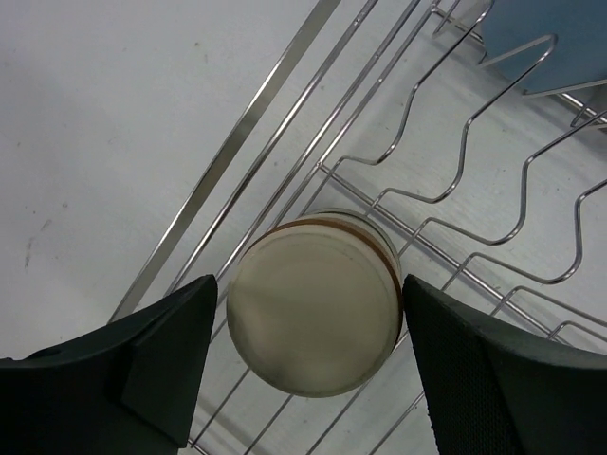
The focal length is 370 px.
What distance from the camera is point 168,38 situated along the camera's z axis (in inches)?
10.25

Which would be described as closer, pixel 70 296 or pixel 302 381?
pixel 302 381

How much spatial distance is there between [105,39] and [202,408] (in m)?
0.28

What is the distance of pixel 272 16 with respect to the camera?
0.816 feet

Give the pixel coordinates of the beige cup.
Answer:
[313,318]

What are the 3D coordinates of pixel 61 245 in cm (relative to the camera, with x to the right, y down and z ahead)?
(-18.8, 0.9, 27.7)

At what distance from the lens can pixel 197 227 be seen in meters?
0.26

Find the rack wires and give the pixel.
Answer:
[446,190]

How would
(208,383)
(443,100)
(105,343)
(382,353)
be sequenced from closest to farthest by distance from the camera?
(105,343) → (382,353) → (443,100) → (208,383)

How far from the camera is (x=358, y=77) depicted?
0.787 ft

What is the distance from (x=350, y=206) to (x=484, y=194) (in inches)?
3.27

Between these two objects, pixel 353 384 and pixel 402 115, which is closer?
pixel 353 384

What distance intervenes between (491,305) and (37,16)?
38.1 cm

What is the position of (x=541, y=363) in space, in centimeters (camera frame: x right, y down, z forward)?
(3.8, 2.1, 6.0)

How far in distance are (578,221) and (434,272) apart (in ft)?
0.29

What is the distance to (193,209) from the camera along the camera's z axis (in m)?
0.26

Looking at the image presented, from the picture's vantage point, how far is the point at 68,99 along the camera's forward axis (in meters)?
0.27

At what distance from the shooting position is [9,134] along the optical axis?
0.28m

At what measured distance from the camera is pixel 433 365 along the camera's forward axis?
0.11 metres
